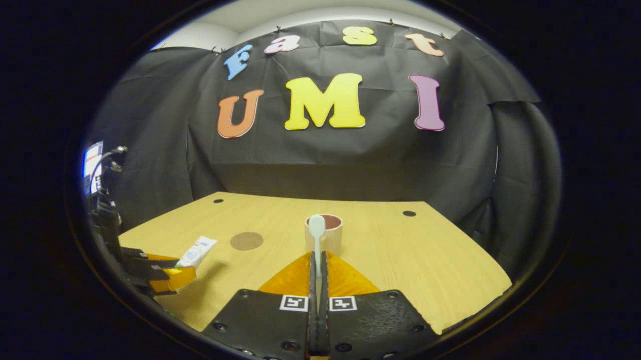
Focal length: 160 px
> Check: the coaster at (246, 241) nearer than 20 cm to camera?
no
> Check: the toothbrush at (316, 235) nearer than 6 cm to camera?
no
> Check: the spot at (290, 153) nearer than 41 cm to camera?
no
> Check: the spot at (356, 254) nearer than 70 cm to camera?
yes
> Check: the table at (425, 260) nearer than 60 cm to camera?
yes
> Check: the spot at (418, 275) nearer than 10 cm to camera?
no
